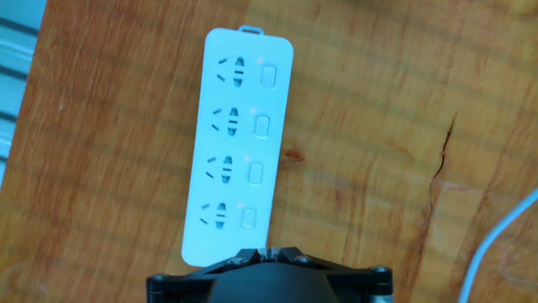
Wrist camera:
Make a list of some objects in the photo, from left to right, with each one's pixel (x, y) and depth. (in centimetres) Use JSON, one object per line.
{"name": "white power strip", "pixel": [246, 75], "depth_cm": 32.1}
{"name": "white cable", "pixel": [466, 287], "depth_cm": 38.9}

